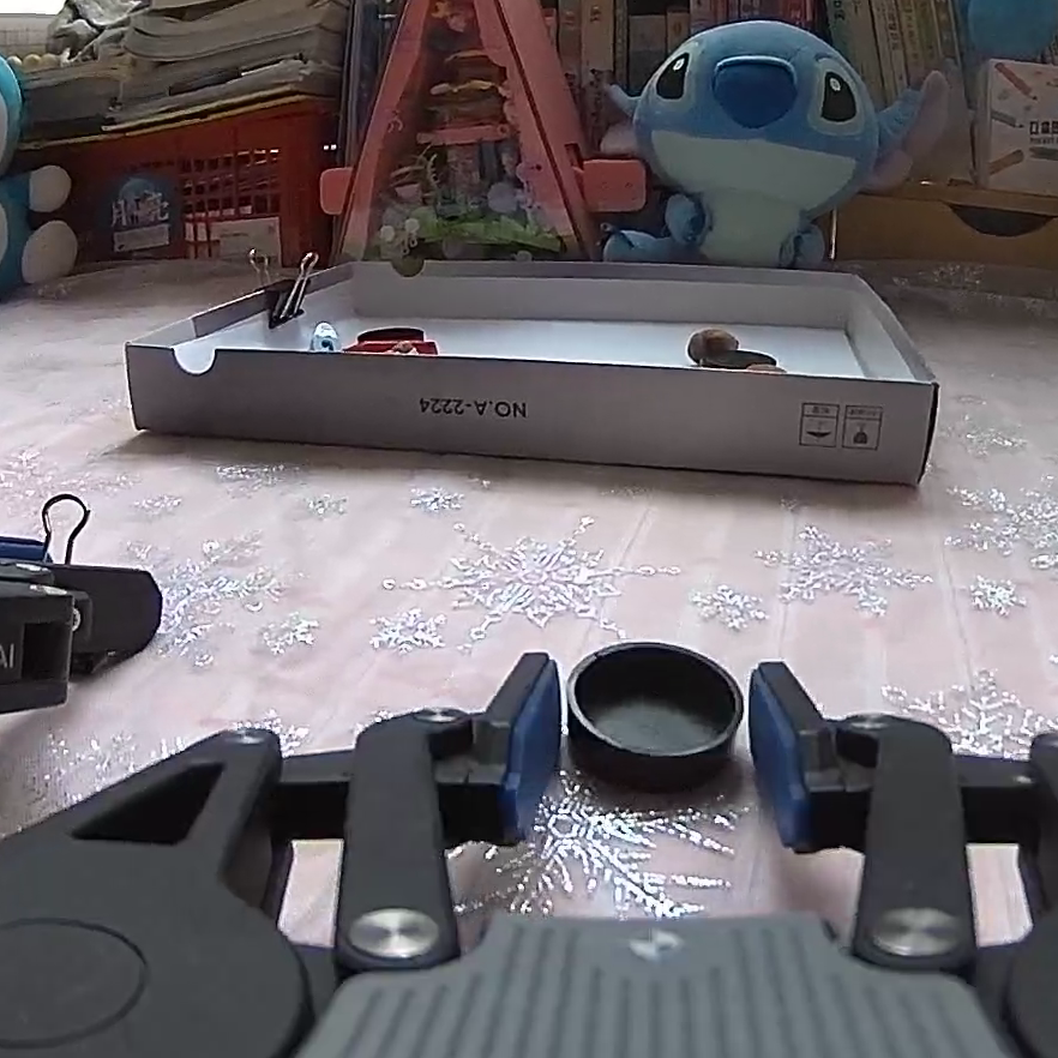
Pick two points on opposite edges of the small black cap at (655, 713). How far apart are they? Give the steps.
Real size ≈ 2.7 cm
Edges: (655, 643), (655, 792)
Apparent size = 792 − 643 = 149 px
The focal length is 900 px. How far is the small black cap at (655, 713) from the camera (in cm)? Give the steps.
Distance from the camera = focal length × real size / apparent size = 900 × 2.7 / 149 = 16.3 cm
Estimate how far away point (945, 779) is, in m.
0.081
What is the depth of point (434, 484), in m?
0.280
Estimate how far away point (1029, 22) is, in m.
0.552
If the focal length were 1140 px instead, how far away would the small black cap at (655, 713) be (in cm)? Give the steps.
Distance from the camera = focal length × real size / apparent size = 1140 × 2.7 / 149 = 20.7 cm
